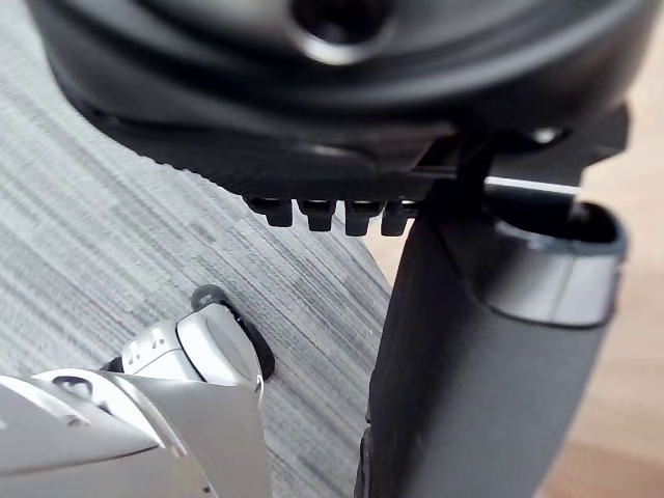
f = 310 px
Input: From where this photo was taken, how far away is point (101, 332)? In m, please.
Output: 0.465 m
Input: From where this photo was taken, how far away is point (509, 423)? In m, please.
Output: 0.048 m
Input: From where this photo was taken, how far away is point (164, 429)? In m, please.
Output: 0.153 m
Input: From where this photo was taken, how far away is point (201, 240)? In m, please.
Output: 0.535 m
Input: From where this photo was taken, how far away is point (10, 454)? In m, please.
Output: 0.092 m
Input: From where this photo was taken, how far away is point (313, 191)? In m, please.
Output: 0.072 m
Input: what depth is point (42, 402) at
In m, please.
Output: 0.127 m
